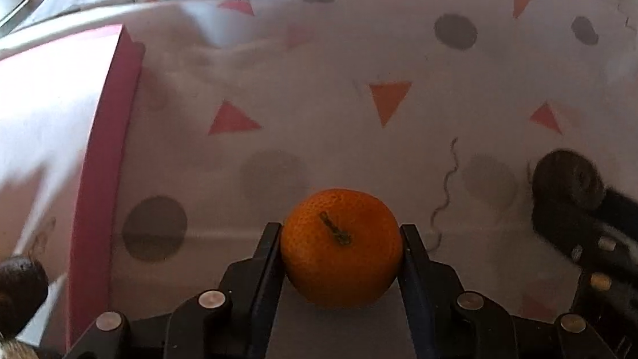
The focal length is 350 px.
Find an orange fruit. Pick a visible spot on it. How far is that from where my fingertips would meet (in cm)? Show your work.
Where the fingertips would meet: pixel (338, 231), depth ~ 13.1 cm
Orange fruit: pixel (340, 245), depth ~ 9.7 cm
Forward = object depth - fingertip depth = 9.7 - 13.1 = -3.4 cm
Right of the fingertips ~ 0.1 cm
Down from the fingertips ~ -0.5 cm
Straight-line distance = sqrt(forward**2 + right**2 + down**2) = sqrt((-3.4)**2 + 0.1**2 + (-0.5)**2) = 3.4 cm
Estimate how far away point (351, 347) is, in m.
0.11
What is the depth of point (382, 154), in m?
0.17
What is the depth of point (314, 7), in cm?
23.1
